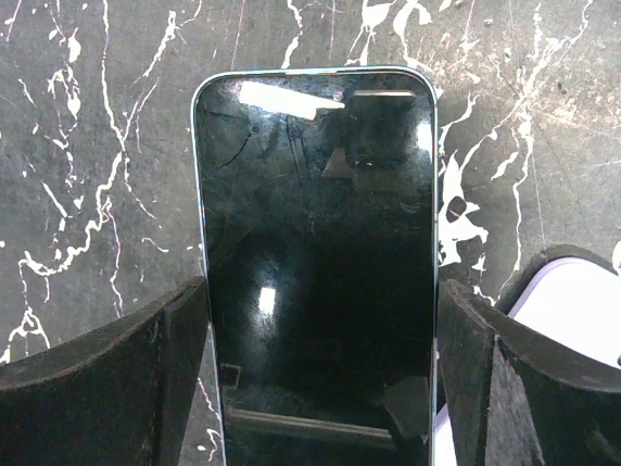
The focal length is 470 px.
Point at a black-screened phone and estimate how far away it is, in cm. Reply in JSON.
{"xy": [315, 262], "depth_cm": 13.9}
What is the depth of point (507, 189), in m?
0.167
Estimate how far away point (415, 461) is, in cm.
14.9
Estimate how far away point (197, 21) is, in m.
0.176
